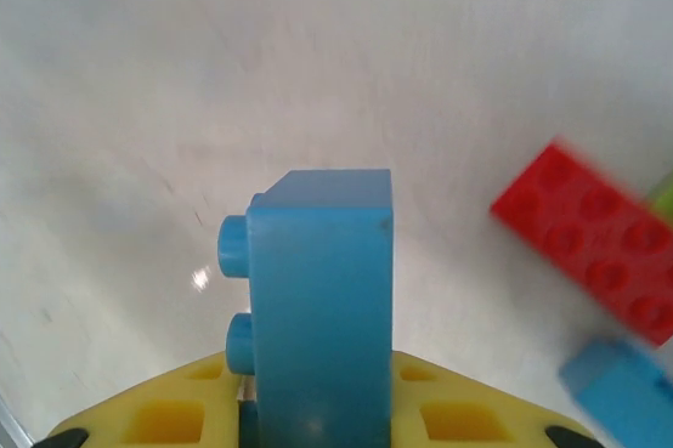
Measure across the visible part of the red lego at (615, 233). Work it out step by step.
Actual size ≈ 3.0 cm
Edge pixels: (576, 281), (640, 204)
Size in the image = √((640 − 576)² + (281 − 204)²) = 100 px
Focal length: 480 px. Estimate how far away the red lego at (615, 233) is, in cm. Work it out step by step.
Distance = focal length × actual size / size in the image = 480 × 3.0 / 100 = 14.4 cm
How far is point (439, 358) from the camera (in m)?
0.18
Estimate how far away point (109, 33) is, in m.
0.25
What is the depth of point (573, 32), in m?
0.17
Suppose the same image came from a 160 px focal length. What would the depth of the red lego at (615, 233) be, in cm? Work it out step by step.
Distance = focal length × actual size / size in the image = 160 × 3.0 / 100 = 4.8 cm
